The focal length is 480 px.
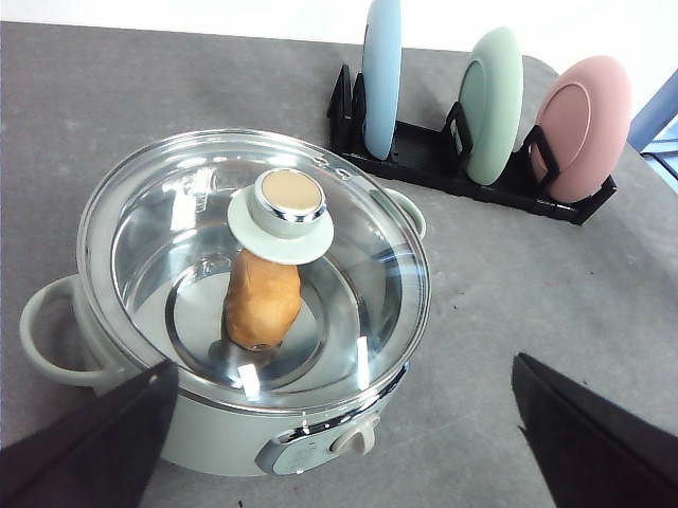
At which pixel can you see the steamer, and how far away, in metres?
(213,424), 0.276 metres

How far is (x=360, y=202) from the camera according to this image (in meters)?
0.41

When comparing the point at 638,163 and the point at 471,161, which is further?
the point at 638,163

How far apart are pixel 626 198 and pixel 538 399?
86.7 cm

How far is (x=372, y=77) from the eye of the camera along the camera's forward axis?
0.54m

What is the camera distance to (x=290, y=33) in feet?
2.65

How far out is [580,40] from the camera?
3.608 ft

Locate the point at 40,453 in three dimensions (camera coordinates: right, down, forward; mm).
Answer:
(-52, 33, 80)

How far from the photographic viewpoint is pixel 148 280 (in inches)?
15.10

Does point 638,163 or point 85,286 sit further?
point 638,163

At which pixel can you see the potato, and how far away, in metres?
[262, 302], 0.355 metres

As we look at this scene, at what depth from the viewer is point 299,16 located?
2.589 ft

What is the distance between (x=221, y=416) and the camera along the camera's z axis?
26.7cm

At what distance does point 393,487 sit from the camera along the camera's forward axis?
1.328ft

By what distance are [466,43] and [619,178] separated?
1.311 ft

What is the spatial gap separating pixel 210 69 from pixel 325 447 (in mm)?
570

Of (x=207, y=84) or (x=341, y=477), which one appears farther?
(x=207, y=84)

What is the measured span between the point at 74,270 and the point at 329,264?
22.9 cm

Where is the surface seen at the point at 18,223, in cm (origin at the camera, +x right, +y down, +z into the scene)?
(-30.7, -2.7, 44.4)
